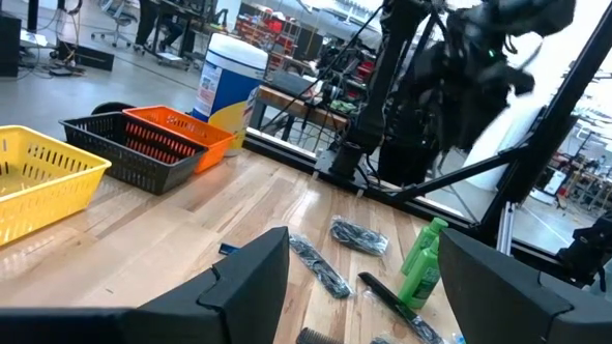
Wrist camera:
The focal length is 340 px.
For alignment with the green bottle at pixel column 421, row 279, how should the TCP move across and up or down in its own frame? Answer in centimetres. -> right by 10.0 centimetres / down by 19.2 centimetres
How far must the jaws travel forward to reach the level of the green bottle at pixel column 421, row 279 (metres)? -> 0.260 metres
